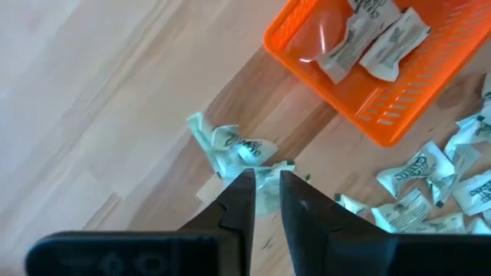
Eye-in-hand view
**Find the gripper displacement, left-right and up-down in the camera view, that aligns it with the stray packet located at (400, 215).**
126 mm right / 82 mm down.

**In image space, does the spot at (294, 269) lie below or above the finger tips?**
Below.

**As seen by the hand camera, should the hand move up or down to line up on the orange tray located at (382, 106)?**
Up.

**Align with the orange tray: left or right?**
Right.

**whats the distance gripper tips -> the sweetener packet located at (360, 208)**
155 mm.

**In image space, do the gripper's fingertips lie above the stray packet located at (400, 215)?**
Yes.

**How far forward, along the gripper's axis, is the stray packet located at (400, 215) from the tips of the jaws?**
87 mm.

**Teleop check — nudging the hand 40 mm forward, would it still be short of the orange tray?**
Yes.

